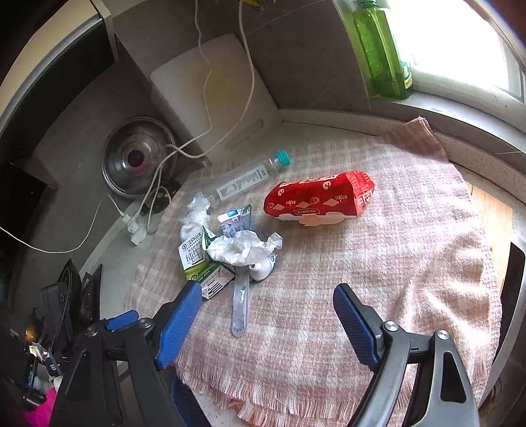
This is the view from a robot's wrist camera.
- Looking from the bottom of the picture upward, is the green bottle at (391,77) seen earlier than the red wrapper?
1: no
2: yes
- 1: no
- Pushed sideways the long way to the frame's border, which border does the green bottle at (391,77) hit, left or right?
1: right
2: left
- 2: left
